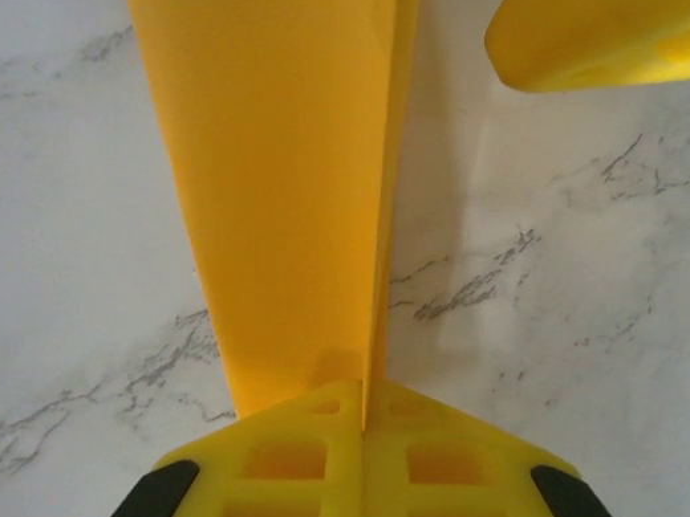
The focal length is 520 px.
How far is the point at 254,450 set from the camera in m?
0.070

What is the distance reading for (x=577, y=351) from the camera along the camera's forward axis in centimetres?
9.7

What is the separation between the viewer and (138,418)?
102 millimetres

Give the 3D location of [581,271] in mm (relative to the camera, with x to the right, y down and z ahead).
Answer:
(47, 2, 101)

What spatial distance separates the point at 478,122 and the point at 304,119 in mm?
38

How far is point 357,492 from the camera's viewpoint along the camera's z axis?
2.31 inches

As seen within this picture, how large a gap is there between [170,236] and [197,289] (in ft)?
0.045

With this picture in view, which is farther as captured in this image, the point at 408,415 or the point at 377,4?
the point at 377,4

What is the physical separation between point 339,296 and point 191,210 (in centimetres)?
3.8

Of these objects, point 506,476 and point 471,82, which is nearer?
point 506,476

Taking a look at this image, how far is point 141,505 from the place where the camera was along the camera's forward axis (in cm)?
5.6

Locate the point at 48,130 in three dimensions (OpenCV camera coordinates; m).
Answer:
(-0.071, -0.031, 0.124)

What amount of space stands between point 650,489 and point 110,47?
0.151 meters

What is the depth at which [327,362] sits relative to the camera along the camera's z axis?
0.329ft

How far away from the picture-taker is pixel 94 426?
103 mm

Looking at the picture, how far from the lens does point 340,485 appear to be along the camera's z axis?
2.35 inches

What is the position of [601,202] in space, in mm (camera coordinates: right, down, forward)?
(53, -12, 104)

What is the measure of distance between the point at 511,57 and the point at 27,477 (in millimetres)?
120

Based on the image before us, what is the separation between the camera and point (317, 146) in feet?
0.346

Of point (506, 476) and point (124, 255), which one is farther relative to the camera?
point (124, 255)

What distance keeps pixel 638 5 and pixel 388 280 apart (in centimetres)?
6.1
